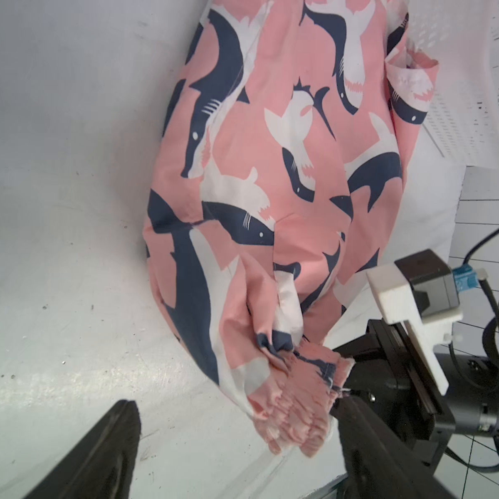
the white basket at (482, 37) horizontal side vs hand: right
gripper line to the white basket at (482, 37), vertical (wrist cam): 0.14 meters up
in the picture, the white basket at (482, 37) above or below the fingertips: above
